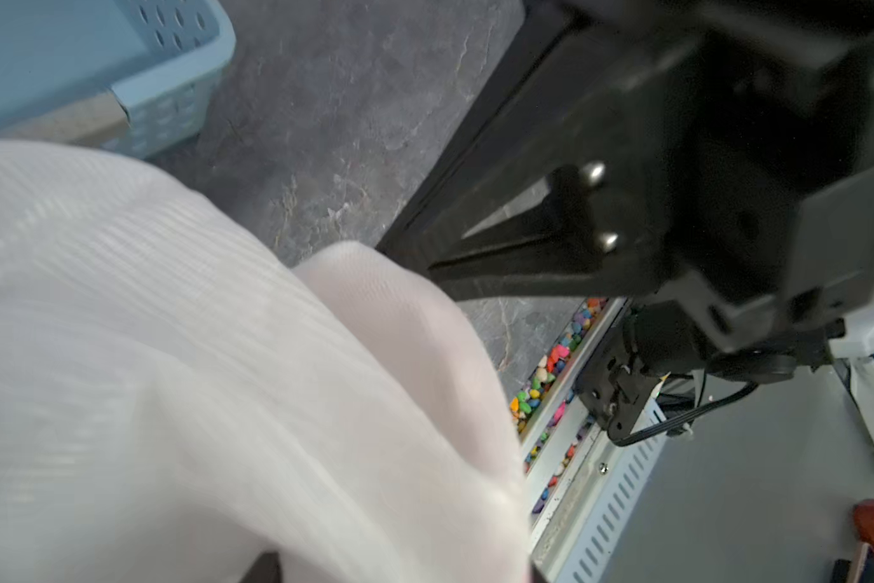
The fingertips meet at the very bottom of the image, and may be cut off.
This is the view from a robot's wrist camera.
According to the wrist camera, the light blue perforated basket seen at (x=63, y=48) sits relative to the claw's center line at 11.3 cm up.
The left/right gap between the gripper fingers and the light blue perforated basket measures 18.4 cm to the left.
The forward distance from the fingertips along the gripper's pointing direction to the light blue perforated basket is 22.6 cm.
